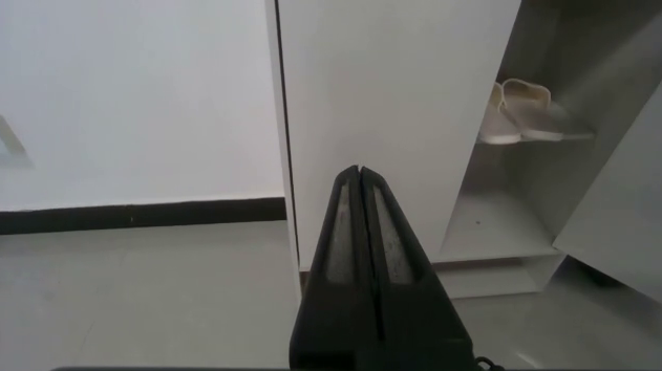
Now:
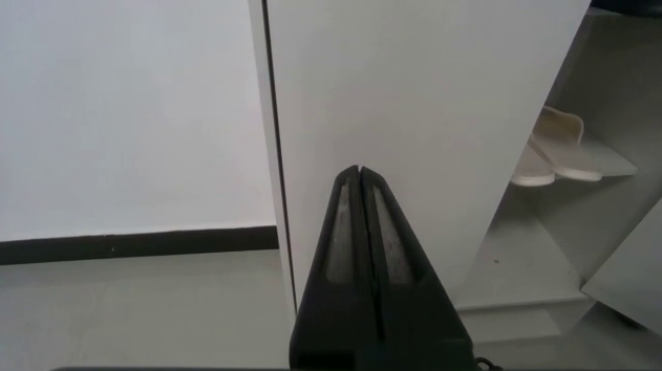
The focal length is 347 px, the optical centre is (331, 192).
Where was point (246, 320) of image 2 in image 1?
[254, 279]
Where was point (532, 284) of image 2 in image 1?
[509, 240]
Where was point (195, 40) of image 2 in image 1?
[211, 23]
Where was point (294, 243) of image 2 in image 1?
[298, 187]
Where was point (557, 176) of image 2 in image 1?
[523, 137]
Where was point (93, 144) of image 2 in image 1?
[119, 118]
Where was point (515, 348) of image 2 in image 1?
[496, 302]
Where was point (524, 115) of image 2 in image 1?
[484, 74]
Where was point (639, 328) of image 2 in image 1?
[609, 285]
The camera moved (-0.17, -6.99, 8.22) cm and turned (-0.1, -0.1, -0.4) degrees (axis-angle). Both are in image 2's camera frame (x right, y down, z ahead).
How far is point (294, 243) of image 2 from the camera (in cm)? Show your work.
Match in image 1: (298, 187)
Lens distortion: small
Corrected for the turn = (298, 187) rotated by (0.1, 0.1, 0.4) degrees = (299, 186)
Disparity in y = 186 - 243 = -57 px
Pixels from centre = 186 - 192 = -6 px
Depth = (focal length * move down - pixels from centre * move ahead) / disparity = (347 * (-6.99) - (-6) * 8.22) / (-57) = (-2425.53 - (-49.32)) / (-57) = -2376.21 / (-57) = 41.7 cm
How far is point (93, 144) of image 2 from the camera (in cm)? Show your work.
Match in image 1: (119, 118)
Lens distortion: small
Corrected for the turn = (119, 118) rotated by (0.1, 0.1, 0.4) degrees = (120, 116)
Disparity in y = 116 - 144 = -28 px
Pixels from centre = 116 - 192 = -76 px
Depth = (focal length * move down - pixels from centre * move ahead) / disparity = (347 * (-6.99) - (-76) * 8.22) / (-28) = (-2425.53 - (-624.72)) / (-28) = -1800.81 / (-28) = 64.3 cm
